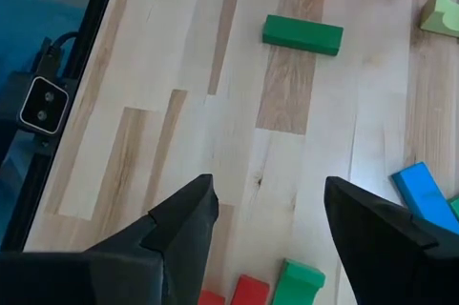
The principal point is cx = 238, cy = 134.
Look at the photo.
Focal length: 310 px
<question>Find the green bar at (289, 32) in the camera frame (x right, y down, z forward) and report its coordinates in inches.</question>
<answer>1.8, -3.9, 11.6</answer>
